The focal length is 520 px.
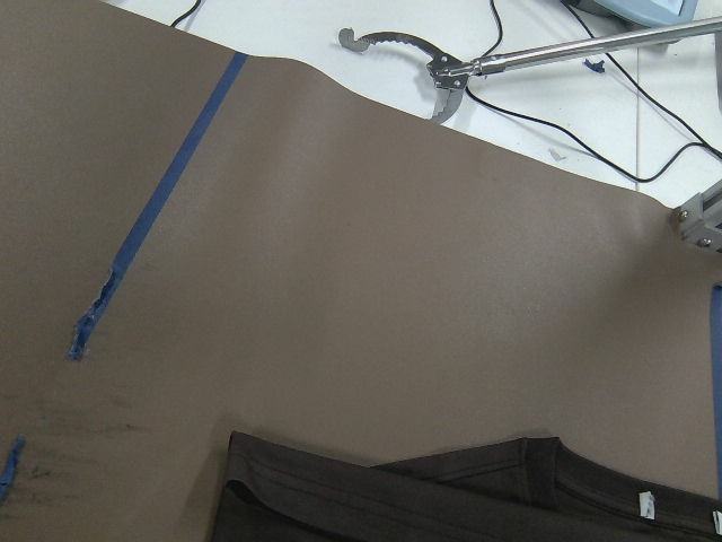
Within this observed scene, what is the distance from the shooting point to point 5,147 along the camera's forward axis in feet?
1.091

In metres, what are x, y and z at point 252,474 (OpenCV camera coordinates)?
(-0.058, 0.106, 0.277)

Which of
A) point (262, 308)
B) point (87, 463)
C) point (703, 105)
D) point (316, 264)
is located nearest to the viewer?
point (87, 463)

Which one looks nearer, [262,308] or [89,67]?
[262,308]

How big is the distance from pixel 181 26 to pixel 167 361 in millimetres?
404

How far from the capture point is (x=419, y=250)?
361 mm

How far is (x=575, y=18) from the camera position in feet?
2.282

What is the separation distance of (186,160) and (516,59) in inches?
15.75

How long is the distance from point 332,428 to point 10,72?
1.062 feet

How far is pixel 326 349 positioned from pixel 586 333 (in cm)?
17.9

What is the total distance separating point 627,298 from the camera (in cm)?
37.8

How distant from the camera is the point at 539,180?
411 mm

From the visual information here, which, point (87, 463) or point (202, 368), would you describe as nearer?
point (87, 463)

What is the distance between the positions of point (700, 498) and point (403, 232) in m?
0.249

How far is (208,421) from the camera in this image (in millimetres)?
285

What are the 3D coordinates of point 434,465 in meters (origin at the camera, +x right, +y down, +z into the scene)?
(0.042, 0.109, 0.298)

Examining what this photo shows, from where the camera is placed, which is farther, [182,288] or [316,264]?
[316,264]

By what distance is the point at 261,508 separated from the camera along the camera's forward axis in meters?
0.272

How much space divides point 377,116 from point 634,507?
315 millimetres

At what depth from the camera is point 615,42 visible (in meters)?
0.612

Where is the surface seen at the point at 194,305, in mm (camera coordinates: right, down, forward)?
(-99, 19, 312)

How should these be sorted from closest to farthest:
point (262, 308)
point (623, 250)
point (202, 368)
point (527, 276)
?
point (202, 368)
point (262, 308)
point (527, 276)
point (623, 250)

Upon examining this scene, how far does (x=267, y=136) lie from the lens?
377mm
